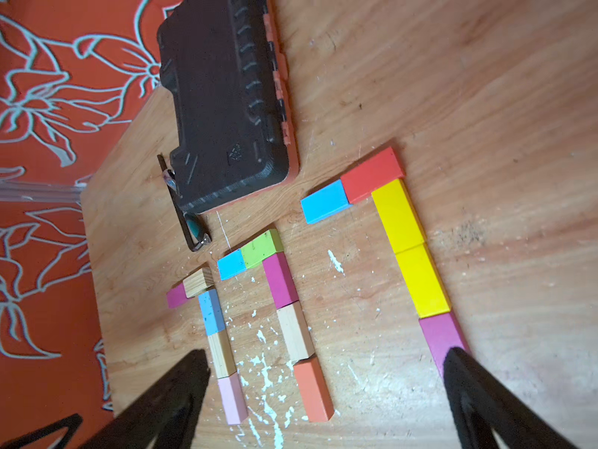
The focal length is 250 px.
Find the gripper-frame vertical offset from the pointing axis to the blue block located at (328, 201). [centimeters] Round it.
down by 2 centimeters

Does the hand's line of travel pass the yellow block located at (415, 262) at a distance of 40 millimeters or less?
no

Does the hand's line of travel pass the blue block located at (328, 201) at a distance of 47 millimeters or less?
yes

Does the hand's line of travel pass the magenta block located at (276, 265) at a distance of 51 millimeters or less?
no

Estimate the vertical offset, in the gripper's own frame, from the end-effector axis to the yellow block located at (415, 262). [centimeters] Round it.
down by 5 centimeters

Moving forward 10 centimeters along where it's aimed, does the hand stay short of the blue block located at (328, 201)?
yes

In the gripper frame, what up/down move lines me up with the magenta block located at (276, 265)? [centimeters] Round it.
down by 10 centimeters

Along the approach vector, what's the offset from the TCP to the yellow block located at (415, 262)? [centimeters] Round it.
13 centimeters

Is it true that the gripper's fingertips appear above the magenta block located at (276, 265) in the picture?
no

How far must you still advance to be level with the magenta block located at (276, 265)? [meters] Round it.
0.20 meters

